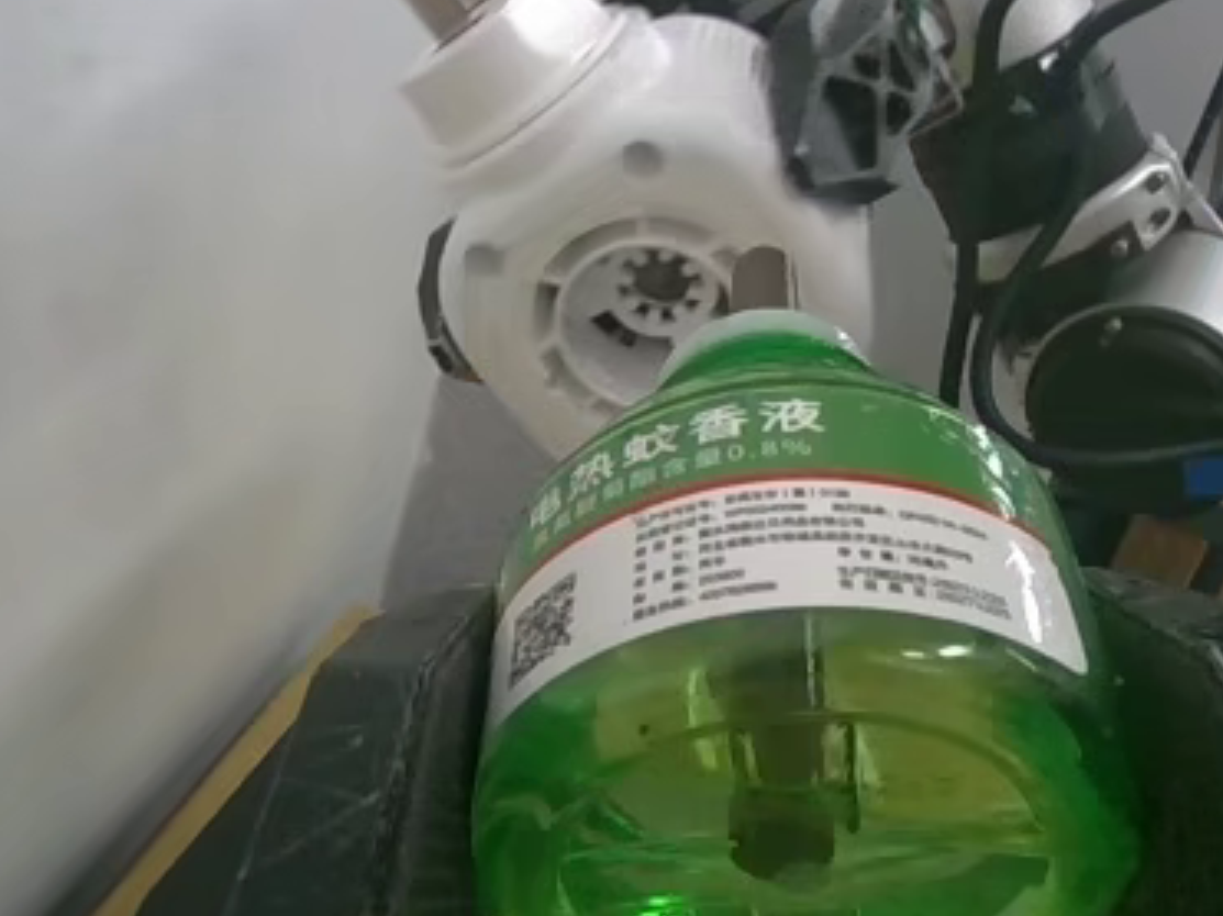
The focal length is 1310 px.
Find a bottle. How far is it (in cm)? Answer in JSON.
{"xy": [802, 779], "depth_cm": 7.5}
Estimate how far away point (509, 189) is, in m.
0.182
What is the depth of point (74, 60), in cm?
26.2
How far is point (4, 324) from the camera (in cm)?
26.8
